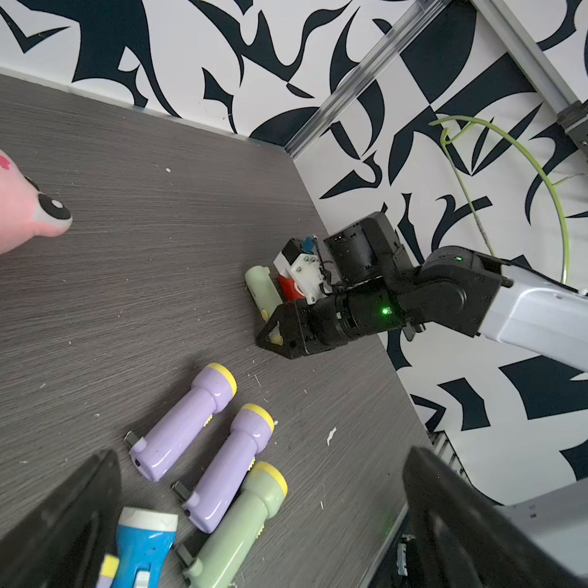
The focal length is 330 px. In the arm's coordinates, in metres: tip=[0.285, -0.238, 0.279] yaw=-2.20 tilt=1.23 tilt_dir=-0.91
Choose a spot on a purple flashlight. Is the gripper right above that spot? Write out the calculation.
Purple flashlight: pixel (158, 450)
Going straight down, the gripper lands at: (48, 525)
Offset right in the picture ≈ 0.066 m
Offset up in the picture ≈ 0.054 m
Picture right, in the arm's axes = (cos(yaw), sin(yaw)) = (cos(-2.20), sin(-2.20)) = (-0.589, -0.808)
Picture up, in the arm's axes = (-sin(yaw), cos(yaw)) = (0.808, -0.589)
Move = offset right × picture right + offset up × picture up = 0.066 × (-0.589, -0.808) + 0.054 × (0.808, -0.589) = (0.005, -0.085) m
New position = tip + move = (0.285, -0.238) + (0.005, -0.085) = (0.290, -0.323) m
Distance to move = √(0.005² + (-0.085)²) = 0.085 m
Lined up (within 0.02 m)? 0.085 ≥ 0.02, so no
